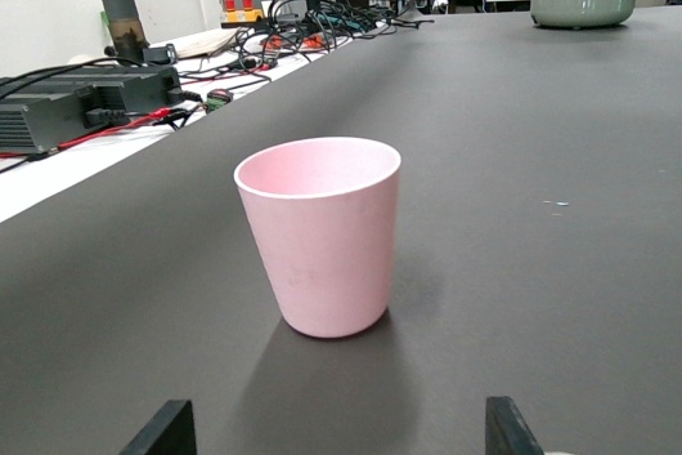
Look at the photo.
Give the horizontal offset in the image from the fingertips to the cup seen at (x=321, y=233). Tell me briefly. Maybe 1.2 cm left.
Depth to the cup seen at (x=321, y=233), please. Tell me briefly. Maybe 21.1 cm.
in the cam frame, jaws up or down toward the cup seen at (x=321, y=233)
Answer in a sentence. Shift up.
